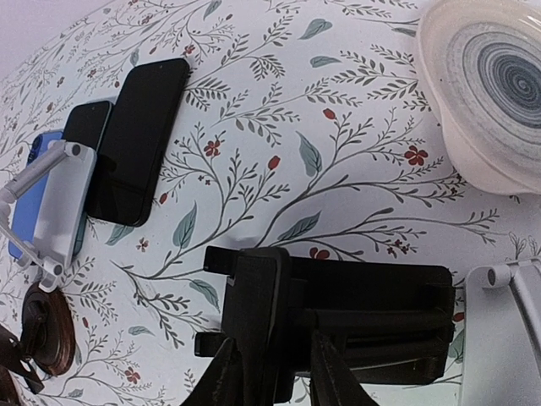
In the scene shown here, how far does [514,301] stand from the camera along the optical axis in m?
0.126

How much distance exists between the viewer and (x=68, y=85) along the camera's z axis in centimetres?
28.0

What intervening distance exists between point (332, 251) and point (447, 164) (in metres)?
0.093

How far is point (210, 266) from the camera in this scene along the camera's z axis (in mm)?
166

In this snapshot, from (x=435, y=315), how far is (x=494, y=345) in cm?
6.6

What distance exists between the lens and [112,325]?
7.32 inches

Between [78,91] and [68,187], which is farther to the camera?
[78,91]

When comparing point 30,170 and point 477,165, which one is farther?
point 30,170

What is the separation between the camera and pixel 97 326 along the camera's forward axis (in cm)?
18.9

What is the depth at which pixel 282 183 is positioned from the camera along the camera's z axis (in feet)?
0.596

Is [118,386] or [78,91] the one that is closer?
[118,386]

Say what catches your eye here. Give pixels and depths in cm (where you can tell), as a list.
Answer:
- black phone stand (372,309)
- pale bowl (490,93): 15.1 cm

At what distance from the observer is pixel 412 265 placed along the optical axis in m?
0.139

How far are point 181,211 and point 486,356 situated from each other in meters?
0.222

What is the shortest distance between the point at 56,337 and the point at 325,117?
286mm

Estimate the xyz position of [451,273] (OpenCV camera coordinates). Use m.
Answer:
(0.106, 0.043, 0.143)

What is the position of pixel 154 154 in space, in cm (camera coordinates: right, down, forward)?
(-8.8, -3.5, 20.3)

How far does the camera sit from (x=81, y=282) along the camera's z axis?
202 mm
